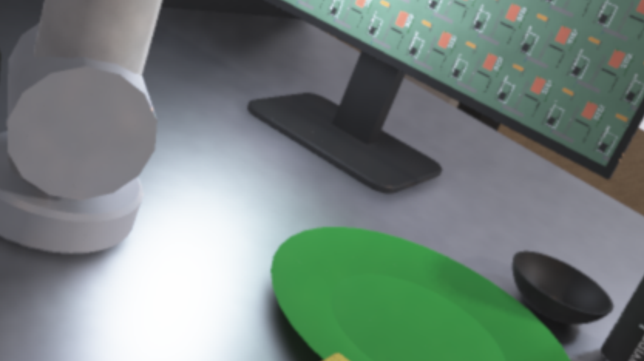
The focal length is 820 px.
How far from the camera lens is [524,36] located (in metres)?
0.881

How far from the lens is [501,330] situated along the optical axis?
72.2 centimetres

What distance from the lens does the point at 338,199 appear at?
861 mm

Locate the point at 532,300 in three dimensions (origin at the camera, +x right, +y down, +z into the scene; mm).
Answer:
(193, 110, 780)

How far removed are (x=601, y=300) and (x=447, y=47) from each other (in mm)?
315

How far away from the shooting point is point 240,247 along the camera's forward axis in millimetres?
697

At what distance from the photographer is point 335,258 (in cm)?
72.2

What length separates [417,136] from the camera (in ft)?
3.775

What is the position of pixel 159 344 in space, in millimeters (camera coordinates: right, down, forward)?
(-108, 109, 545)

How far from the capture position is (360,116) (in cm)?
101.2

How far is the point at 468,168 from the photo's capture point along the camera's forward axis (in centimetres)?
110.5

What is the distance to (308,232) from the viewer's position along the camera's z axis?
2.399 ft

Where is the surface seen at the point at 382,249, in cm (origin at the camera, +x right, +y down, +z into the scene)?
(5.5, 6.3, 76.6)
